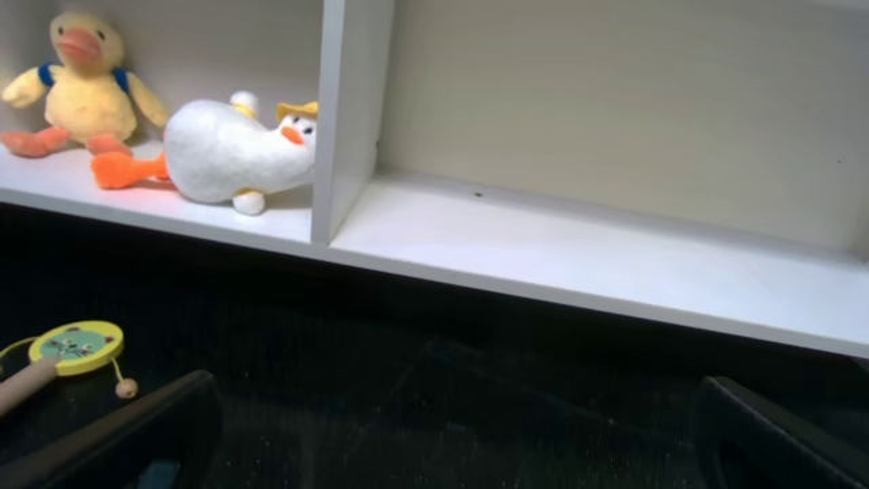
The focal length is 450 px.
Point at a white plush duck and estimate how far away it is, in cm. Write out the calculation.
Location: (239, 150)
Opposite edges: (198, 200), (212, 101)
Size in pixels = √((212 − 198)² + (200 − 101)²) = 100 px
Actual size ≈ 7.4 cm
Depth = focal length × actual size / size in pixels = 450 × 7.4 / 100 = 33.3 cm
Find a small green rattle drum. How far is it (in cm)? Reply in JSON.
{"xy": [61, 356], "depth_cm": 28.4}
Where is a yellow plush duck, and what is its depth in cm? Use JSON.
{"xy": [75, 79], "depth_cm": 37.4}
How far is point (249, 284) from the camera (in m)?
0.408
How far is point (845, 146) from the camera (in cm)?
46.0
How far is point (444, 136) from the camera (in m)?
0.473
